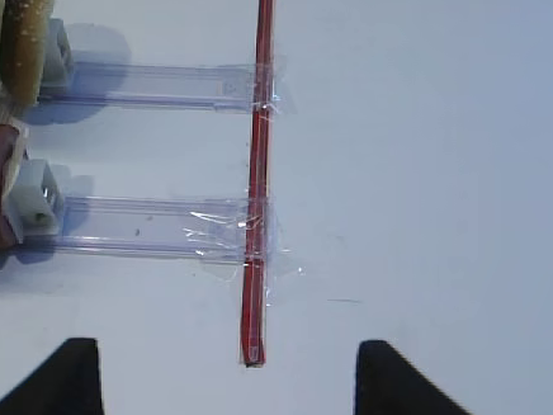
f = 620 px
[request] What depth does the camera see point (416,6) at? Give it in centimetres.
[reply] 46.0 centimetres.
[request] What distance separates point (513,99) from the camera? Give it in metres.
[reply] 0.409 metres.
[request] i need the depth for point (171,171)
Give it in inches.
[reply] 13.7 inches.
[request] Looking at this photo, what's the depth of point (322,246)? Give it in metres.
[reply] 0.325 metres.
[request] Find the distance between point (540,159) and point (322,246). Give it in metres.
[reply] 0.149 metres.
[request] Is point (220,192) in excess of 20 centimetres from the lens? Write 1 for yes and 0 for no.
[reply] 1
